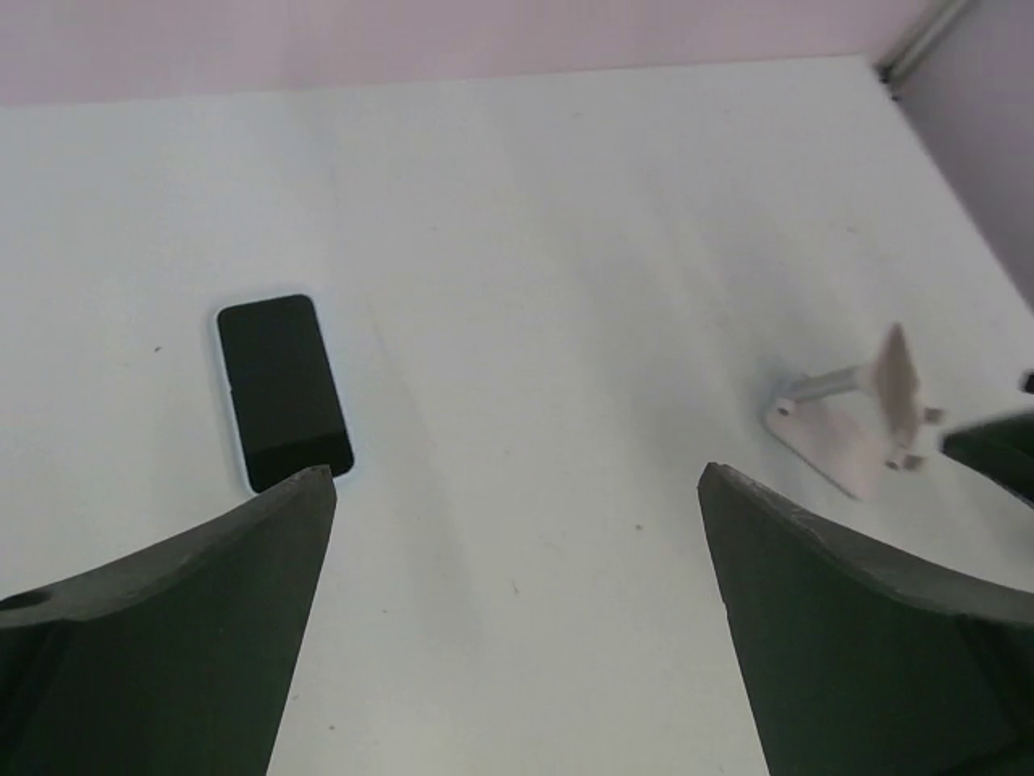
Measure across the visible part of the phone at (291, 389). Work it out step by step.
True span ≈ 7.0 cm
Edge pixels: (231, 402), (334, 380)
Span in the image = √((334 - 231)² + (402 - 380)²) = 105 px
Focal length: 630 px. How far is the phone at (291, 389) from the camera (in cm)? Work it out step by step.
Depth = focal length · true span / span in the image = 630 · 7.0 / 105 = 42.0 cm
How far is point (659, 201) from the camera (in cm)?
60.7
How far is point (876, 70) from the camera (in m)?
0.805
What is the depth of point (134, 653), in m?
0.074
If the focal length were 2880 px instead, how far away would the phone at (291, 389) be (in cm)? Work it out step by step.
Depth = focal length · true span / span in the image = 2880 · 7.0 / 105 = 192.0 cm
